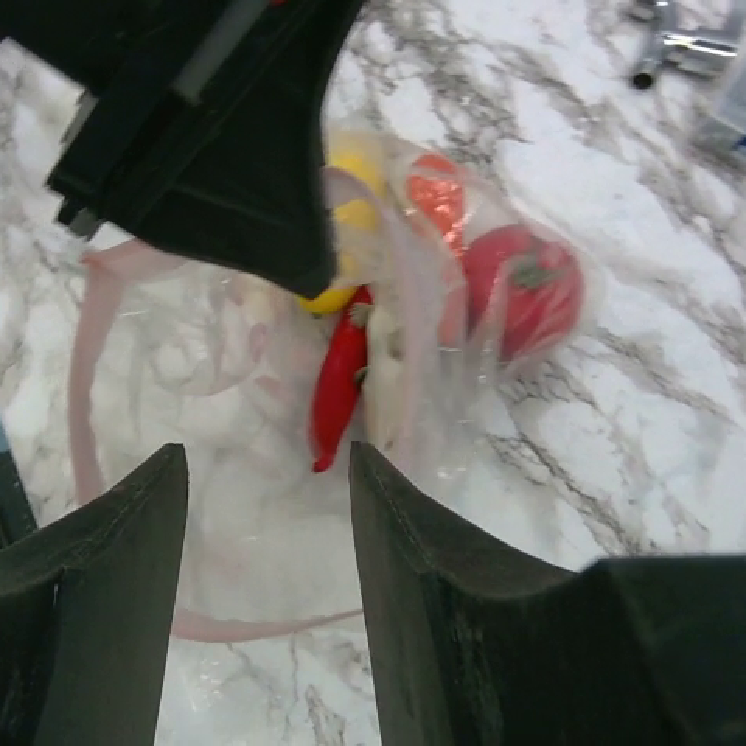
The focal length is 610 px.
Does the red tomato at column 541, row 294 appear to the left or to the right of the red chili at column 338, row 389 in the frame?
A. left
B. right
B

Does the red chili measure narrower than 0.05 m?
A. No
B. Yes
B

